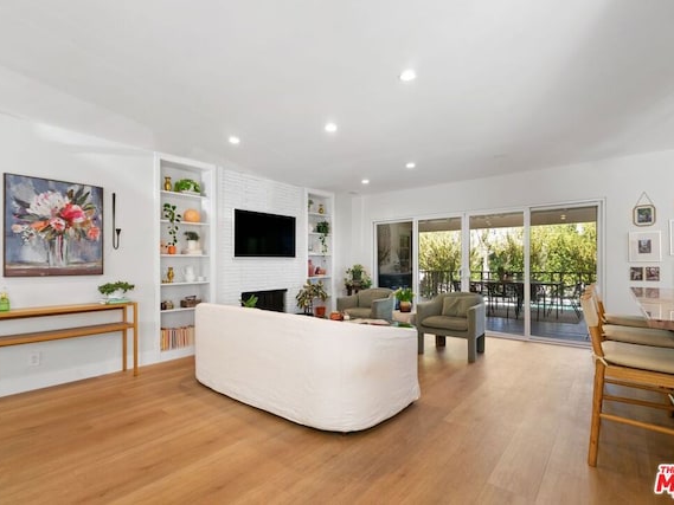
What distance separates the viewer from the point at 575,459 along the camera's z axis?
219 cm

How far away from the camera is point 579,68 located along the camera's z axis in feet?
8.65

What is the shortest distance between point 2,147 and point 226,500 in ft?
12.1

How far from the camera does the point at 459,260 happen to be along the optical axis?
6.26 meters

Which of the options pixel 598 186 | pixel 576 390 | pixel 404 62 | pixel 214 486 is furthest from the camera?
pixel 598 186

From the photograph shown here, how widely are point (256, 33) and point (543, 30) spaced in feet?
5.86

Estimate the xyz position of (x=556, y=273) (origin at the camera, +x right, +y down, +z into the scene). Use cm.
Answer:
(330, 32, 539)

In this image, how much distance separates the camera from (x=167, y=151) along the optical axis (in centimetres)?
440

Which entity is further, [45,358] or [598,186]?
[598,186]

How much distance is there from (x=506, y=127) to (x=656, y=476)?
122 inches

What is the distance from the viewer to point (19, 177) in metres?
3.34

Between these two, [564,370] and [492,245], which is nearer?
[564,370]

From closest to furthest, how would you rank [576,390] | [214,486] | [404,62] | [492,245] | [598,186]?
[214,486] < [404,62] < [576,390] < [598,186] < [492,245]

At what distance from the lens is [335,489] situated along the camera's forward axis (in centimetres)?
190

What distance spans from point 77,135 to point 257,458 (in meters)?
3.70

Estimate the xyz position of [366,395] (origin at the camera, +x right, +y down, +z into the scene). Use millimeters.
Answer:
(207, 999, 2483)

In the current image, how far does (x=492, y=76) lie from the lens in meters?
2.75

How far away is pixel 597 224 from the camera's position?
16.5 ft

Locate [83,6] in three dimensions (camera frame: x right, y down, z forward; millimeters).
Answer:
(-1469, -1428, 2048)

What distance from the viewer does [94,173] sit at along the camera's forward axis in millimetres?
3860

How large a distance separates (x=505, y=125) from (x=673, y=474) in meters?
3.08

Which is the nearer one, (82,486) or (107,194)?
(82,486)

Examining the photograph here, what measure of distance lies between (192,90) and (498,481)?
352 centimetres
